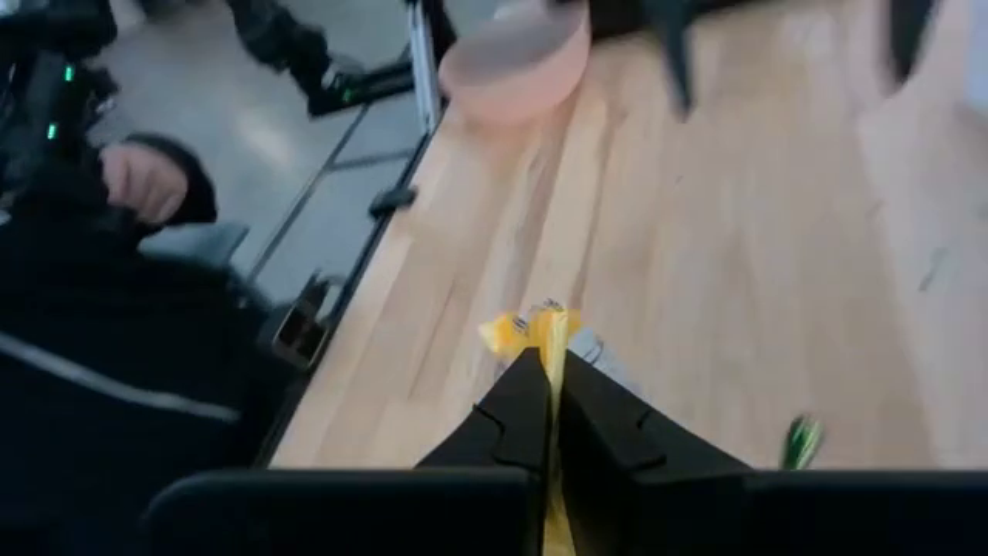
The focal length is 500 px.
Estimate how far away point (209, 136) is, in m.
3.440
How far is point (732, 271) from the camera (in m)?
0.330
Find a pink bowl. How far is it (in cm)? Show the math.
Pixel: (505, 79)
Edge pixels: (454, 103), (588, 25)
Size in pixels = sqrt((588 - 454)^2 + (103 - 25)^2) = 155 px
True size ≈ 16.1 cm
Distance from the camera = focal length * true size / size in pixels = 500 * 16.1 / 155 = 51.9 cm
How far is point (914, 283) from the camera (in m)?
0.277
